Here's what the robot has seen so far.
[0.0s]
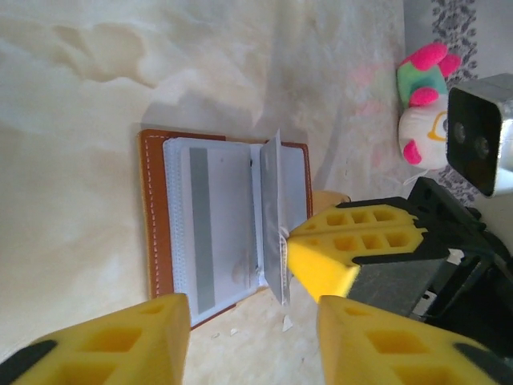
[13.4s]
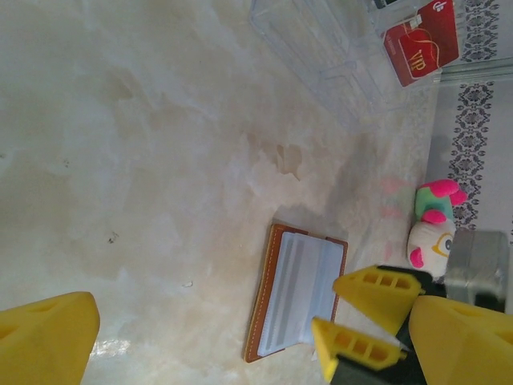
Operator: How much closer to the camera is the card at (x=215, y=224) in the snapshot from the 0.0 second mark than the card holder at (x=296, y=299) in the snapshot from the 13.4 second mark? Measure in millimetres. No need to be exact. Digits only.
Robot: 92
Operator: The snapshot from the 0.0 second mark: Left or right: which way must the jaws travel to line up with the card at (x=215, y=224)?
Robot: left
